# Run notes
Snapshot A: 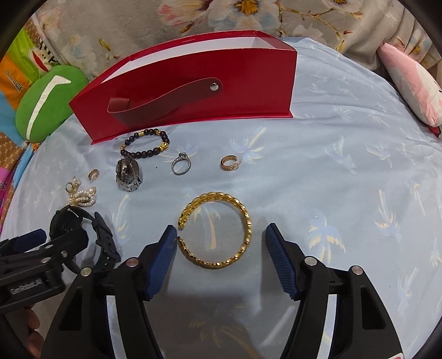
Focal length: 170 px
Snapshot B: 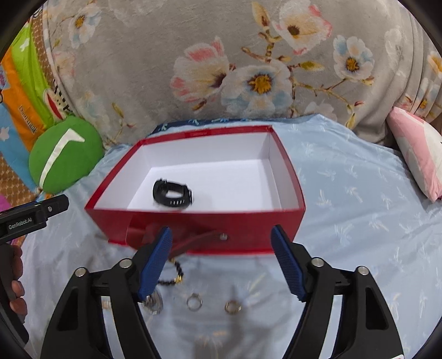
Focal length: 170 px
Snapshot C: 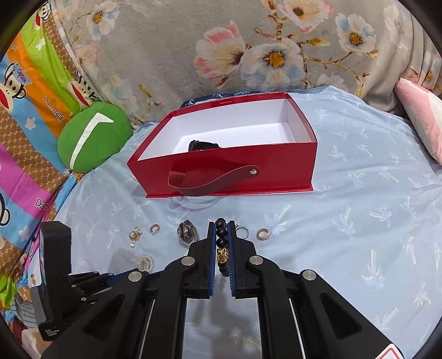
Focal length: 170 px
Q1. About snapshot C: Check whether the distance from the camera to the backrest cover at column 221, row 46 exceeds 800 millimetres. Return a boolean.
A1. false

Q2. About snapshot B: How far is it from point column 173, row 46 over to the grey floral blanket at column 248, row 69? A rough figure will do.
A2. Close to 215 millimetres.

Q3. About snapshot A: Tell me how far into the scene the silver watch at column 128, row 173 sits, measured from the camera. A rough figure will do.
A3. Somewhere near 160 millimetres.

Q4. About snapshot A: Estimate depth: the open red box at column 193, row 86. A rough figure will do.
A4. Around 165 millimetres.

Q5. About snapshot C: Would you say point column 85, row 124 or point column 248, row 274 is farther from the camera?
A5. That would be point column 85, row 124.

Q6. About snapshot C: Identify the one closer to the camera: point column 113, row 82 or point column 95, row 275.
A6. It looks like point column 95, row 275 is nearer.

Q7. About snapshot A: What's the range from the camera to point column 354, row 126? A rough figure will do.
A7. Roughly 182 millimetres from the viewpoint.

